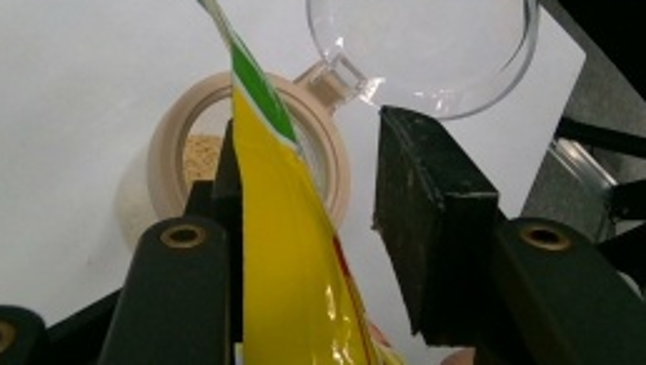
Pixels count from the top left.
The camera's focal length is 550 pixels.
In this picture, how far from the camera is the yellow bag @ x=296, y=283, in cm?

I'd say 8.0 cm.

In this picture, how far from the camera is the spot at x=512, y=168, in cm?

I'd say 40.0 cm.

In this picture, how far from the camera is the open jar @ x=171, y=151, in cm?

I'd say 19.0 cm.

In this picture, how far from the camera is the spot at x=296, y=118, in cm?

I'd say 22.4 cm.

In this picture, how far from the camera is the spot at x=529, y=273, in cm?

I'd say 7.2 cm.

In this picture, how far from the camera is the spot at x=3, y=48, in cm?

I'd say 25.1 cm.

